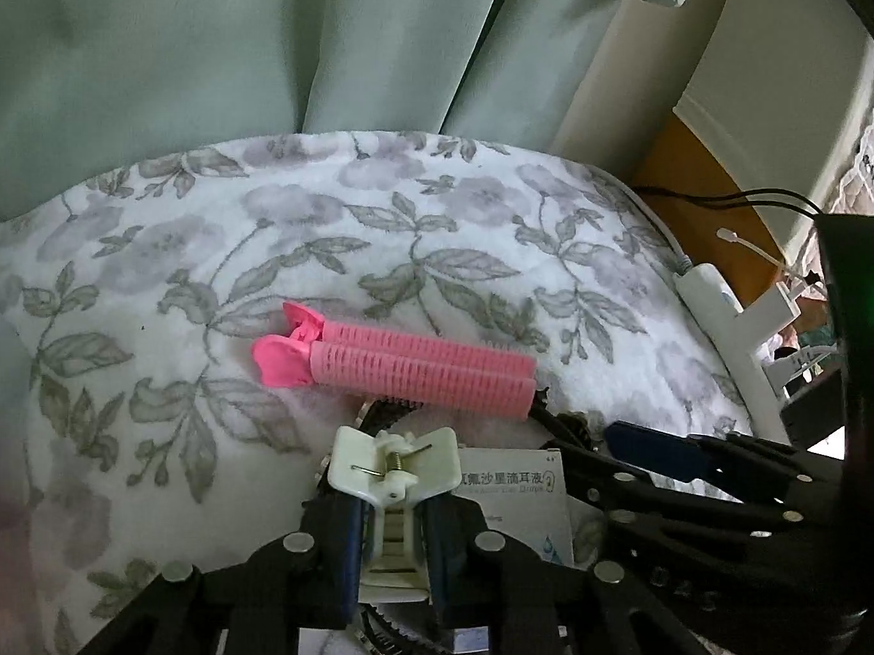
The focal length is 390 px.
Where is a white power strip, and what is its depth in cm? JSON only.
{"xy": [709, 295], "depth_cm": 21.9}
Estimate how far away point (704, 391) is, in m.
0.198
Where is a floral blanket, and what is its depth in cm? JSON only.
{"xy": [325, 235], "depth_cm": 21.1}
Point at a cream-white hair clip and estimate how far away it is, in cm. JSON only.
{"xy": [393, 471], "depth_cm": 10.4}
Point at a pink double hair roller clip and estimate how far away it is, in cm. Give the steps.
Location: (402, 366)
Endpoints: (254, 341), (534, 377)
Apparent size = √((534 − 254)² + (377 − 341)²) = 282 px
True size ≈ 10.4 cm
Depth = focal length × true size ÷ apparent size = 390 × 10.4 ÷ 282 = 14.4 cm
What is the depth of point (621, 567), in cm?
6.3
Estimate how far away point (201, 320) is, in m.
0.171
